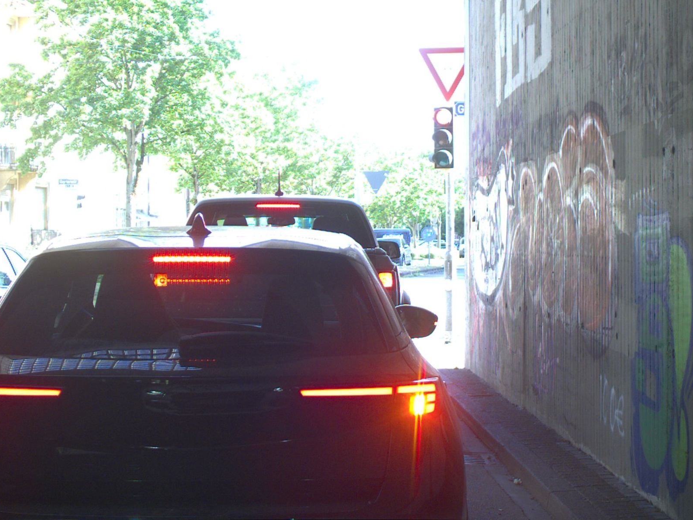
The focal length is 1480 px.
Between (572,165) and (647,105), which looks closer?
(647,105)

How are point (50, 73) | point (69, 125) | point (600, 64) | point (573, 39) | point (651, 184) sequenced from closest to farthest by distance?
point (651, 184) < point (600, 64) < point (573, 39) < point (69, 125) < point (50, 73)

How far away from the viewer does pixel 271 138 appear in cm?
7619

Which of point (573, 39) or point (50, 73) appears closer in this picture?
point (573, 39)

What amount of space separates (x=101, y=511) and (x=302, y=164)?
7405 cm

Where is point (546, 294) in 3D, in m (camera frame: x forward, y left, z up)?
(11.43, -1.54, -0.27)

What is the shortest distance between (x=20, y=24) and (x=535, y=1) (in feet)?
174

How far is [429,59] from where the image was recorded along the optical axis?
19.3 metres

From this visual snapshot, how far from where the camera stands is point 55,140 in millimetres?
67429

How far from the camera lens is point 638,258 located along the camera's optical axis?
8327 millimetres

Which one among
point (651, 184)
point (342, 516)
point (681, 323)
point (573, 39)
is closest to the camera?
point (342, 516)

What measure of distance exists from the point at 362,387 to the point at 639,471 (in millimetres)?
4261

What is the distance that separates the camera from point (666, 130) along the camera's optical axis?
7672 mm

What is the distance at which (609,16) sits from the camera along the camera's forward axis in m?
9.10

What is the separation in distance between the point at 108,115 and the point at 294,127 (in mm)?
24505

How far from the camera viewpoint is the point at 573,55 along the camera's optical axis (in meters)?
10.3

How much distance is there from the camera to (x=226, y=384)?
168 inches

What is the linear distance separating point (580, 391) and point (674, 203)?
2.90m

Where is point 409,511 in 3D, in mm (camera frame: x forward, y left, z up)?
(4349, -185, -730)

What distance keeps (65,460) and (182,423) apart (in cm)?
36

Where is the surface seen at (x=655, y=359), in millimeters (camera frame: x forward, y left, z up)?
(7926, -1648, -524)

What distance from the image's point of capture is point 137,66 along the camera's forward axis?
2230 inches
